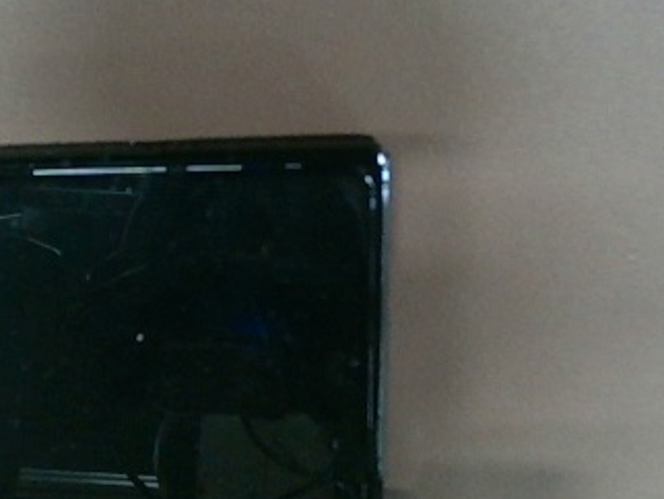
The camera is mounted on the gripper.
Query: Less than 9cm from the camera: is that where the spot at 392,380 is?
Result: no
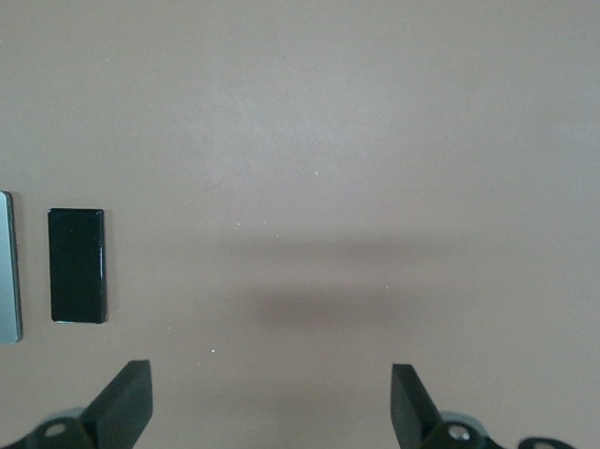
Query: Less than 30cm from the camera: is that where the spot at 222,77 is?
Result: no
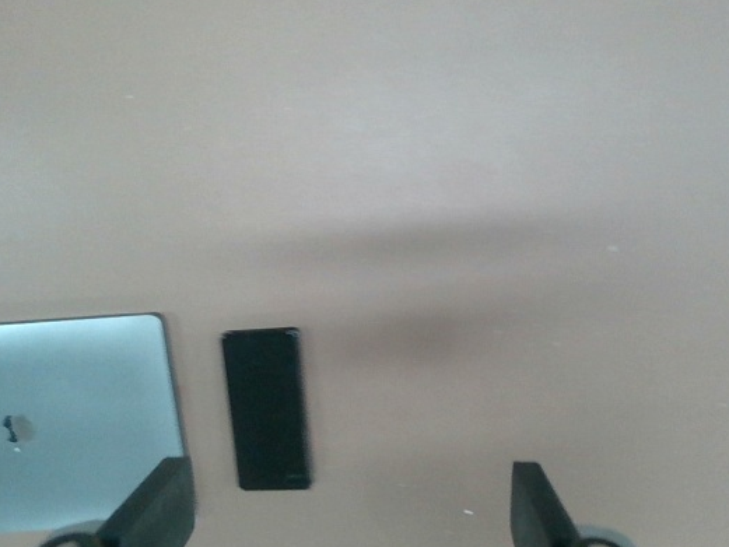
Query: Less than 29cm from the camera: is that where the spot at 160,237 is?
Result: no
